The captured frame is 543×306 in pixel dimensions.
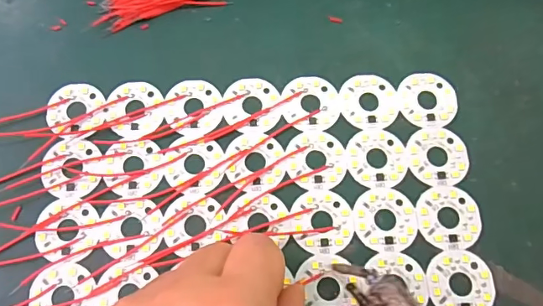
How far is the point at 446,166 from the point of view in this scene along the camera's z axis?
24.8cm

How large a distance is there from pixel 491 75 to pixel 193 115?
16.3 cm

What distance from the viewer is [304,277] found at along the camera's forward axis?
0.226 meters

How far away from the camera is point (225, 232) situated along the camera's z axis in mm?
229

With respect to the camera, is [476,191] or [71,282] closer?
[71,282]

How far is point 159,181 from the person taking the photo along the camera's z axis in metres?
0.233

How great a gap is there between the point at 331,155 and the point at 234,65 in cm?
7.1

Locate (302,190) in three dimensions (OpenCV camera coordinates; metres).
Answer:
(0.015, 0.019, 0.238)

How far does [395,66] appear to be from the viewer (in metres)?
0.262

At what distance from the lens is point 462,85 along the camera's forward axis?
0.262 m

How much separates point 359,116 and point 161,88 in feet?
0.347

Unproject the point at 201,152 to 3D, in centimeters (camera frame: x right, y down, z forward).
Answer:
(-3.6, -0.1, 23.8)

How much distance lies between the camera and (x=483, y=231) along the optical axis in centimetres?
24.1

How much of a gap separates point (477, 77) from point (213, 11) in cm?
14.9

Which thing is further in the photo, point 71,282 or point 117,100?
point 117,100

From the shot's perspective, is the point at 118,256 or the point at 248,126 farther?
the point at 248,126

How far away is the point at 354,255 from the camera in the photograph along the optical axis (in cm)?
23.2

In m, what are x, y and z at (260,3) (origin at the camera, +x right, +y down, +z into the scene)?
(-0.007, -0.085, 0.265)

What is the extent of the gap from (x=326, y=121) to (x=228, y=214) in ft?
0.229

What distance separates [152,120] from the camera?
0.240 metres

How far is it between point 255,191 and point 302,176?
25mm
